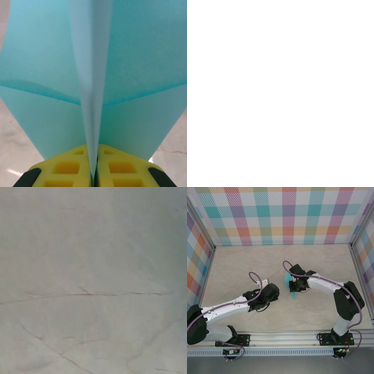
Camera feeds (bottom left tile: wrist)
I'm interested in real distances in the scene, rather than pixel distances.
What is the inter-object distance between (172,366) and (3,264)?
124 mm

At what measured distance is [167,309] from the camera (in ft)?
0.822

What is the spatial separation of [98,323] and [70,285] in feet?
0.093

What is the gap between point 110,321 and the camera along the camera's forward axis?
23.2 cm

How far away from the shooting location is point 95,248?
23.7 cm

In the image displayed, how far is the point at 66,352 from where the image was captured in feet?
0.713

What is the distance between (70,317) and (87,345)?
19 mm

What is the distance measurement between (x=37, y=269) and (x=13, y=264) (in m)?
0.014

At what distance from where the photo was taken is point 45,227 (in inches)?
8.87

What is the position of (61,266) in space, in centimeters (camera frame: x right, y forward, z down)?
(-1.9, 22.5, -0.8)

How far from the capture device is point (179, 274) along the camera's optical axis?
0.259 m

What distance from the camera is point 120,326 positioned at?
0.769 ft

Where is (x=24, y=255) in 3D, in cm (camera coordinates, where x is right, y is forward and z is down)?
(-4.0, 21.7, -1.4)

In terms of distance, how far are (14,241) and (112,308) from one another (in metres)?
0.072

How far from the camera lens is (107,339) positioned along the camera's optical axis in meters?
0.229

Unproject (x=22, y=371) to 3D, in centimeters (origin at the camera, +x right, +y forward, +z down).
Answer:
(-3.9, 20.5, 5.0)

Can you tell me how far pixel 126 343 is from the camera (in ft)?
0.769
